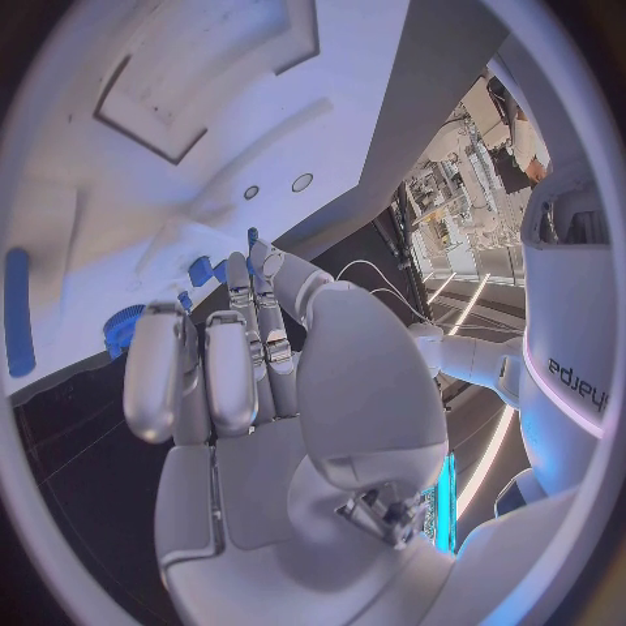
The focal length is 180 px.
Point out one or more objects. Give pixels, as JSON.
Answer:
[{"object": "long blue bar", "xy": [16, 309]}]

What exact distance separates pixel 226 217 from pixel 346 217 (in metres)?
0.315

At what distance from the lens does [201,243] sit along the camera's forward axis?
13.9 cm

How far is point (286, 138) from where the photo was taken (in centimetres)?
9.3

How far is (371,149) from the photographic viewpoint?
0.515 feet

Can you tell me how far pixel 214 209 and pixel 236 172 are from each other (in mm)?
31

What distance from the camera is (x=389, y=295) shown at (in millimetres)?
660

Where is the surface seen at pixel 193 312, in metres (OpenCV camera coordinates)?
(-0.233, -0.001, 0.323)

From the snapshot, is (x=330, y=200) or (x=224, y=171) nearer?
(x=224, y=171)

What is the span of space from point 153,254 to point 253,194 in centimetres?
9.0

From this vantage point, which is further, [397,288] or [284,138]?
[397,288]

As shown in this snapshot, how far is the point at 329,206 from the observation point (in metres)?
0.262

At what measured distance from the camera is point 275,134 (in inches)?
3.35

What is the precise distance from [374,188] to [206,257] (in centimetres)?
30.5

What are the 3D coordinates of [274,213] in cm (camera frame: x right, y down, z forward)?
(-3.4, -8.5, 17.4)

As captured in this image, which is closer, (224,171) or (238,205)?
(224,171)

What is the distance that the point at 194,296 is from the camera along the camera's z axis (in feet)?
0.822

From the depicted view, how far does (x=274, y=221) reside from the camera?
7.61 inches
